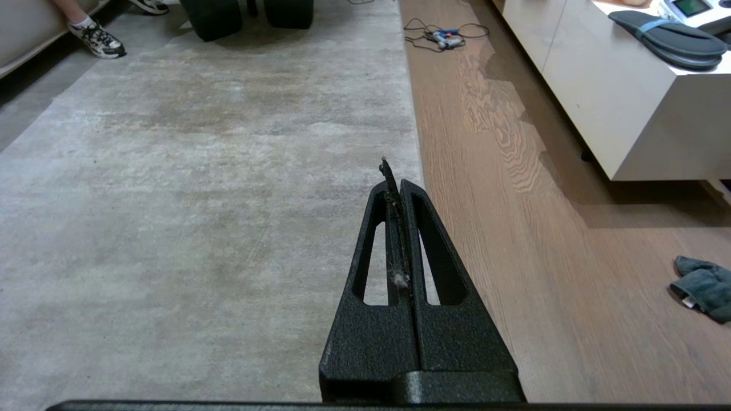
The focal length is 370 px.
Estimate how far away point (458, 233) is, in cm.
100.0
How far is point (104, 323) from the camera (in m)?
0.84
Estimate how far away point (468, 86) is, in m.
1.52
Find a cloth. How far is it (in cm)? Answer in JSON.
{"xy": [704, 285], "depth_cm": 81.8}
